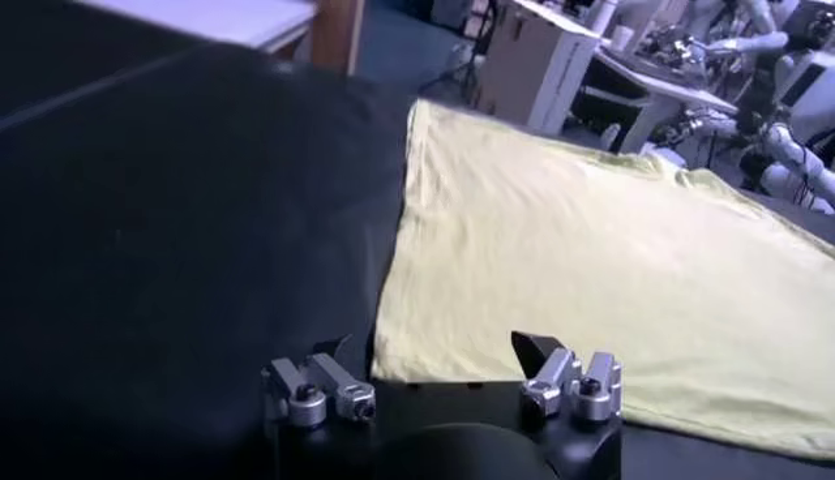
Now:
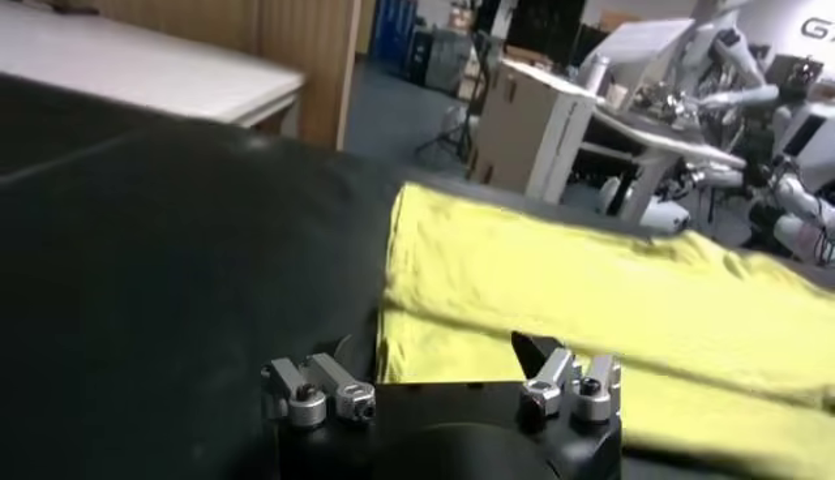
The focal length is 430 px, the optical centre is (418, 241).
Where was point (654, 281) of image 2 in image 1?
[620, 195]
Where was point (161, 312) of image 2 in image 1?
[238, 185]
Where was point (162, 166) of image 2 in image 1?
[210, 82]
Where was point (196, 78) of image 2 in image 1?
[218, 5]
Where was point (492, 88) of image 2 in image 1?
[499, 25]
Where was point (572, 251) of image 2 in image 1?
[554, 168]
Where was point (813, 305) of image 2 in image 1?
[752, 223]
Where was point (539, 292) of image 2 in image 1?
[523, 195]
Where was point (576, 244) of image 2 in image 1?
[559, 164]
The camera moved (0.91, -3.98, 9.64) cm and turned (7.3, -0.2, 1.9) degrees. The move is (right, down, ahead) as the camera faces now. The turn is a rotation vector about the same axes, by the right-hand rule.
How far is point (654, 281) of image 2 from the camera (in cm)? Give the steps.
In image 1: (620, 195)
Lens distortion: small
Corrected for the turn = (620, 195) rotated by (-7.3, 0.2, -1.9) degrees = (620, 243)
Disparity in y = 243 - 281 = -38 px
Pixels from centre = 243 - 241 = 2 px
Depth = (focal length × move down - pixels from centre × move ahead) / disparity = (430 × (-3.98) - 2 × 9.64) / (-38) = (-1711.4 - 19.28) / (-38) = -1730.68 / (-38) = 45.5 cm
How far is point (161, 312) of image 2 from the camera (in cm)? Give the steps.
In image 1: (238, 185)
Lens distortion: small
Corrected for the turn = (238, 185) rotated by (-7.3, 0.2, -1.9) degrees = (240, 246)
Disparity in x = 240 - 161 = 79 px
Pixels from centre = 240 - 418 = -178 px
Depth = (focal length × move right - pixels from centre × move ahead) / disparity = (430 × 0.91 - (-178) × 9.64) / 79 = (391.3 - (-1715.92)) / 79 = 2107.22 / 79 = 26.7 cm
